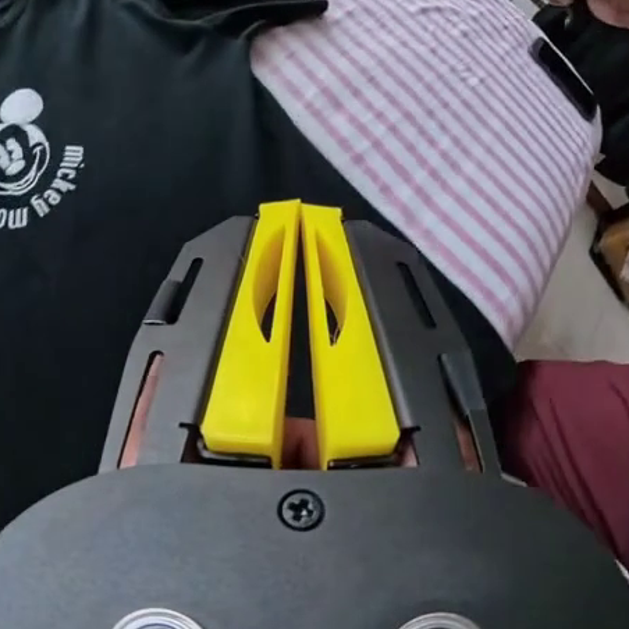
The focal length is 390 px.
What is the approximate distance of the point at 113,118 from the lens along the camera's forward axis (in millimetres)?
263

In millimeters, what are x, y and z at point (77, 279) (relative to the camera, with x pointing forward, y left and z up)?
(239, 160, 17)

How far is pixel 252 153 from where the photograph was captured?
0.967 ft

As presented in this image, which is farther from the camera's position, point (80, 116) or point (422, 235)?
point (422, 235)

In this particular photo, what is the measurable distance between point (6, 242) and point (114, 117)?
0.436 ft

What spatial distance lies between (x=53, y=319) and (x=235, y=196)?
0.527 ft

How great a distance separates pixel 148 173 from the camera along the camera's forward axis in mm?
266

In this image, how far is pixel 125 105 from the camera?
0.268 meters

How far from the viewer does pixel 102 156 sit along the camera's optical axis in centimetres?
25.6

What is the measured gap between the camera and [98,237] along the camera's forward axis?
248mm

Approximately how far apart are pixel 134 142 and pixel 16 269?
0.436ft

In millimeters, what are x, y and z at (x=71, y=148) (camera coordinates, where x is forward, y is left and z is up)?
(248, 189, 119)

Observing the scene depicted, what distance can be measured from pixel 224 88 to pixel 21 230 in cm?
20.7

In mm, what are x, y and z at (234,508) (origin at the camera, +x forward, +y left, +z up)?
(56, 11, -29)

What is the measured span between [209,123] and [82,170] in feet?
0.362

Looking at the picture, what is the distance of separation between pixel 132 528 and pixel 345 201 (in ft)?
1.015

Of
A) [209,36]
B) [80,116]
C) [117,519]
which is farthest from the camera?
[209,36]

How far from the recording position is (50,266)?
23.3 cm

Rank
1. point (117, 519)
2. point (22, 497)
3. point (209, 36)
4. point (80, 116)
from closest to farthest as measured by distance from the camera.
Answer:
point (117, 519), point (22, 497), point (80, 116), point (209, 36)

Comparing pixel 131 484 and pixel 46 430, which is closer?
pixel 131 484

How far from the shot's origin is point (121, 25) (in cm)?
27.6

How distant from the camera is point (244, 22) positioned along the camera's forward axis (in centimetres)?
31.4

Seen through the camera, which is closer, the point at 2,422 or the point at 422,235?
the point at 2,422
